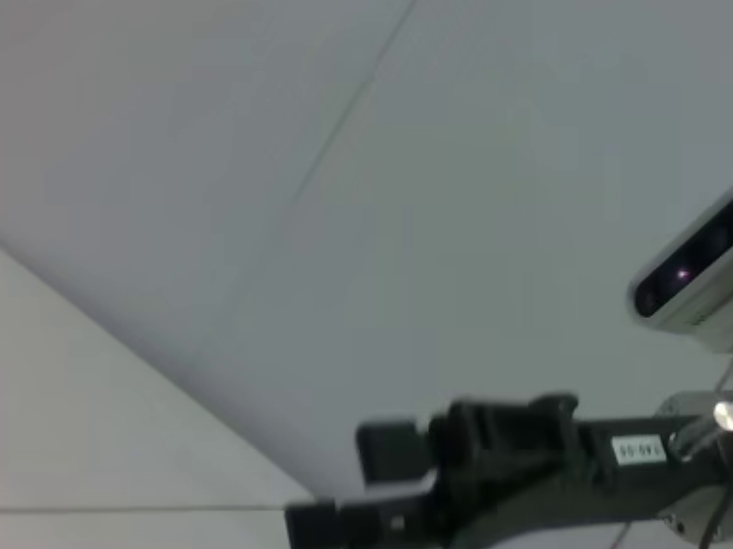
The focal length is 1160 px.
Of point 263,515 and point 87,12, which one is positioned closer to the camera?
point 263,515

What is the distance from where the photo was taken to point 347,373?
0.925 m

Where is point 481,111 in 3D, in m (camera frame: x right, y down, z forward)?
(0.090, -0.128, 0.919)

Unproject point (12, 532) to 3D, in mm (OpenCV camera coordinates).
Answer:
(-166, 121, 545)

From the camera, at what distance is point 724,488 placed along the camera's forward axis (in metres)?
0.439

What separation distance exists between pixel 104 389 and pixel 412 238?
0.872ft

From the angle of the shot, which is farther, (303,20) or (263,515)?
(303,20)

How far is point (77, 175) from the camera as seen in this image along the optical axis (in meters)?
1.033

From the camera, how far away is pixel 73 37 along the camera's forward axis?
1049 millimetres

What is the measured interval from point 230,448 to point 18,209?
0.331m

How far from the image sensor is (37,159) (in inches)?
41.22

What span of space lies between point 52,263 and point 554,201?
0.445 meters

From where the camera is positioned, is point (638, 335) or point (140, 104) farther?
point (140, 104)

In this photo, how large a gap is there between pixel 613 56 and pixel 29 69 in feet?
1.699

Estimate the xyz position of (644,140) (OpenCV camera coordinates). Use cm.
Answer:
(20.6, -10.0, 87.2)

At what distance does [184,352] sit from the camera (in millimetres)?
978

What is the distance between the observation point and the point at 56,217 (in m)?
1.035

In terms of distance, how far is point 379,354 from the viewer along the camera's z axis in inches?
36.14

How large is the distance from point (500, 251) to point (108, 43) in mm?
405

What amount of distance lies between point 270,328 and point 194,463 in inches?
7.27

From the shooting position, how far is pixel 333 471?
36.05 inches
